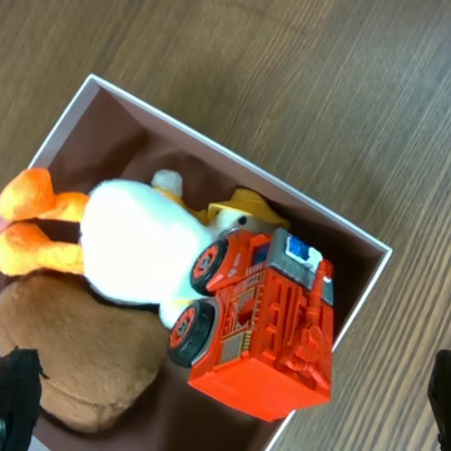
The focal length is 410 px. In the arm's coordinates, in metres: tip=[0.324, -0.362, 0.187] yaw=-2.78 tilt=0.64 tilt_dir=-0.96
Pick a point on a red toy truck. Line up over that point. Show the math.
Red toy truck: at (252, 336)
Where the gripper would land: (263, 339)
Offset right in the image ≈ -0.004 m
Offset up in the image ≈ 0.000 m
Image right, in the arm's axes = (cos(yaw), sin(yaw)) = (cos(-2.78), sin(-2.78)) = (-0.935, -0.354)
Image up, in the arm's axes = (-sin(yaw), cos(yaw)) = (0.354, -0.935)
Move = offset right · image right + offset up · image up = -0.004 · (-0.935, -0.354) + 0.000 · (0.354, -0.935) = (0.004, 0.001) m
Target = tip + move = (0.324, -0.362) + (0.004, 0.001) = (0.328, -0.361) m
Distance to move = √(0.004² + 0.001²) = 0.004 m
Lined up already (within 0.02 m)? 0.004 < 0.02, so yes
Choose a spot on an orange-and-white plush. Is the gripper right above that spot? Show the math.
Orange-and-white plush: at (145, 236)
Where the gripper would land: (263, 339)
Offset right in the image ≈ -0.077 m
Offset up in the image ≈ 0.049 m
Image right, in the arm's axes = (cos(yaw), sin(yaw)) = (cos(-2.78), sin(-2.78)) = (-0.935, -0.354)
Image up, in the arm's axes = (-sin(yaw), cos(yaw)) = (0.354, -0.935)
Move = offset right · image right + offset up · image up = -0.077 · (-0.935, -0.354) + 0.049 · (0.354, -0.935) = (0.089, -0.019) m
Target = tip + move = (0.324, -0.362) + (0.089, -0.019) = (0.413, -0.381) m
Distance to move = √(0.089² + (-0.019)²) = 0.091 m
Lined up (within 0.02 m)? 0.091 ≥ 0.02, so no
